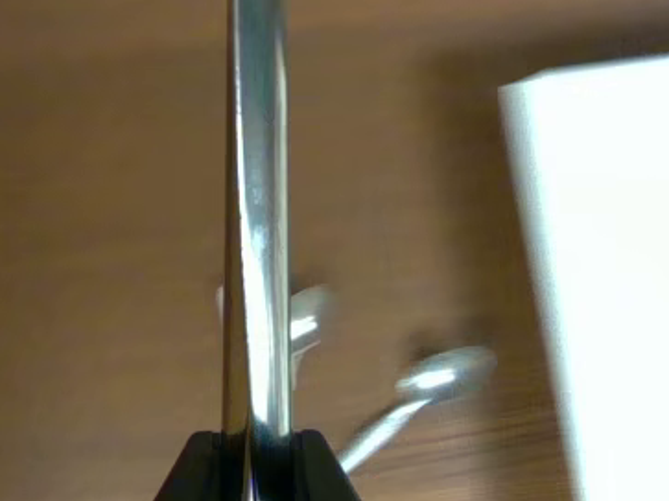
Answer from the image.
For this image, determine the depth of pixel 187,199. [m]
Its depth is about 0.344 meters.
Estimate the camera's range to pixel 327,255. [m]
Somewhere near 0.351 meters.
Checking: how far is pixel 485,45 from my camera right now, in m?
Estimated at 0.369 meters.
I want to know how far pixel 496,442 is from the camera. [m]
Around 0.357 meters.
